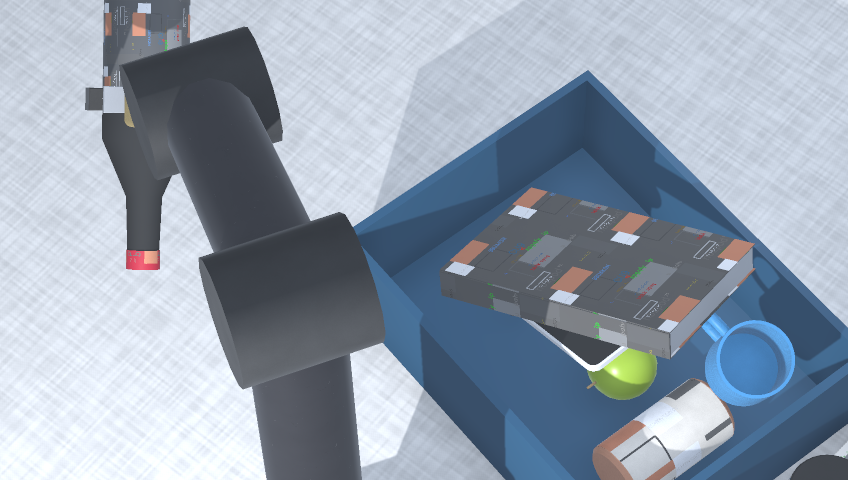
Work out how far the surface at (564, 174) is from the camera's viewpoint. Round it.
9 feet.
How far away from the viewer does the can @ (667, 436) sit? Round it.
8 feet.
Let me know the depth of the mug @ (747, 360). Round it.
8 feet.
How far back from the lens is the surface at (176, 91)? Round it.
7 feet.
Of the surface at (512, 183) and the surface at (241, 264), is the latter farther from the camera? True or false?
False.
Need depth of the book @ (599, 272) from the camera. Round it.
8 feet.
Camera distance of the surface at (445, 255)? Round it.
9 feet.
